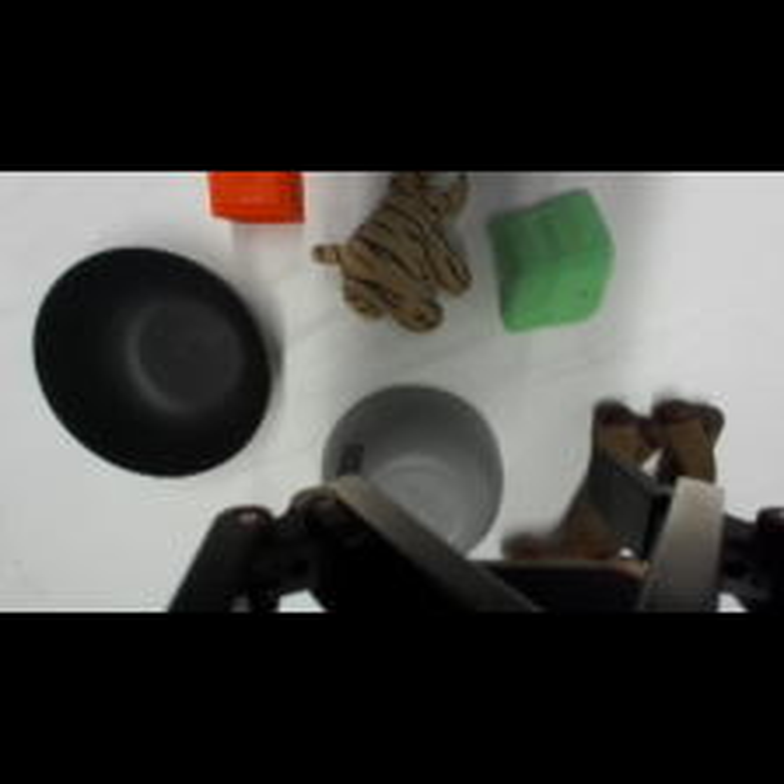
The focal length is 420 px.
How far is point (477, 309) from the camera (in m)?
0.372
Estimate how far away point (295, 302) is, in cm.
36.9
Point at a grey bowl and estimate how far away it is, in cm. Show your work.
Position in the image: (414, 460)
Endpoints: (344, 415), (500, 495)
Size in pixels = √((500 - 344)² + (495 - 415)²) = 175 px
Actual size ≈ 15.6 cm
Distance from the camera = focal length · actual size / size in pixels = 420 · 15.6 / 175 = 37.4 cm
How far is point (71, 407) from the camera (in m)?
0.338
